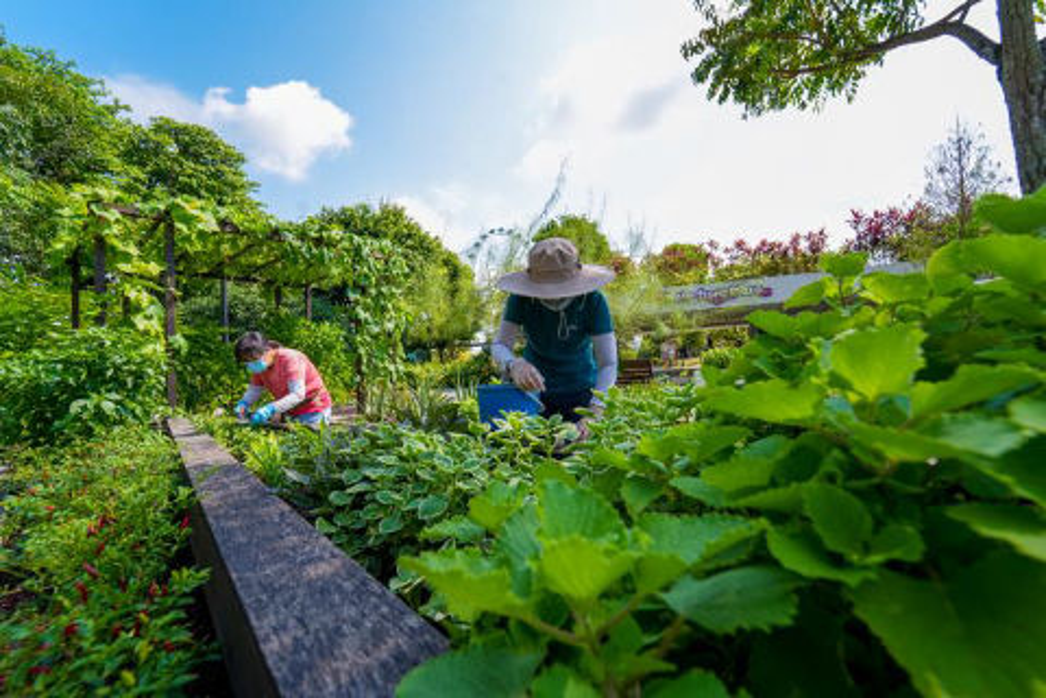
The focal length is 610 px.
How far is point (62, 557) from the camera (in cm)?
115.3
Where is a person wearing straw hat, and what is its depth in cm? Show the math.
Pixel: (558, 330)
Endpoints: (548, 238), (582, 435)
Span in the image = √((582 - 548)² + (435 - 238)²) = 200 px
Physical span ≈ 74.6 cm
Distance from the camera = focal length · physical span / span in the image = 610 · 74.6 / 200 = 227.5 cm
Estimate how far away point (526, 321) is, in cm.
233.2
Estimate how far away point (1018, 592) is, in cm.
66.2
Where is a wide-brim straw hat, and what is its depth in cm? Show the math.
Pixel: (556, 273)
Endpoints: (497, 280), (613, 271)
Span in the image = √((613 - 497)² + (280 - 271)²) = 116 px
Physical span ≈ 42.4 cm
Distance from the camera = focal length · physical span / span in the image = 610 · 42.4 / 116 = 223.0 cm
